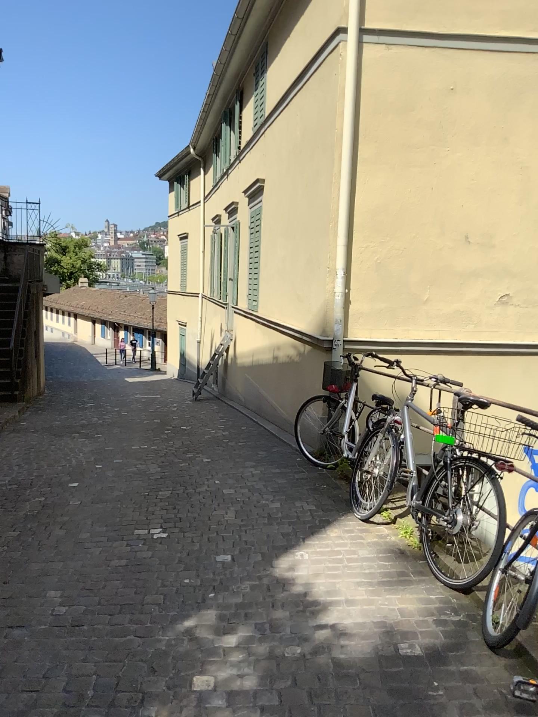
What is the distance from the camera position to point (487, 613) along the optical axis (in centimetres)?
279

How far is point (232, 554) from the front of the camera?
3.61m

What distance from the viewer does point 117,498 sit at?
471cm

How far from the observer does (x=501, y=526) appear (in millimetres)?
2982

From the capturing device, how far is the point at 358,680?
2359 mm

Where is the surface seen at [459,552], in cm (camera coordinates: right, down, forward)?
(112, 115, 352)

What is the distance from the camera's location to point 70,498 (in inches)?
184

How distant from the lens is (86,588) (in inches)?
126

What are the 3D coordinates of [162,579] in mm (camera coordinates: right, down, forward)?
(-590, 1225, 3273)

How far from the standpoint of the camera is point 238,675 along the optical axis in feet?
7.91

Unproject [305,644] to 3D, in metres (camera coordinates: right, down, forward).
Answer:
(0.16, 1.27, 2.62)

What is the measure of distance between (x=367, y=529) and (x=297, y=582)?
3.03ft

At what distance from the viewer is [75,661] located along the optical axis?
2531 mm

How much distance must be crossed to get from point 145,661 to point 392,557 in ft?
5.33
